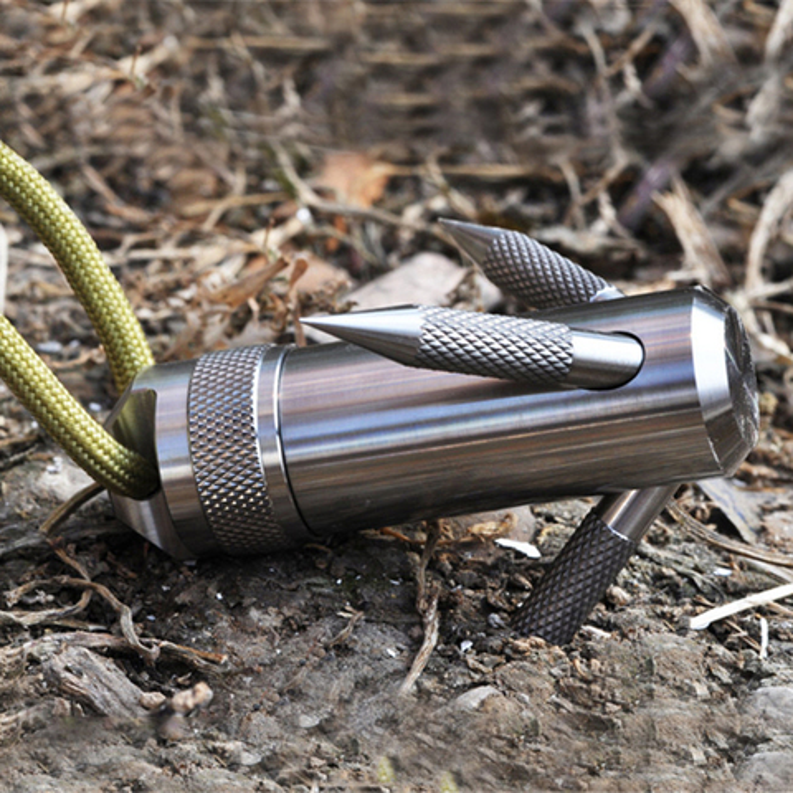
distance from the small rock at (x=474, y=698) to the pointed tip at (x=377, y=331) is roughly 36 mm
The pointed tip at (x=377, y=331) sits 154 mm from the camera.
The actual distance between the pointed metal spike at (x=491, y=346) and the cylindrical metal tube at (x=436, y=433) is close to 12 mm.
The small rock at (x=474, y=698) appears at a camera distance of 156 mm.
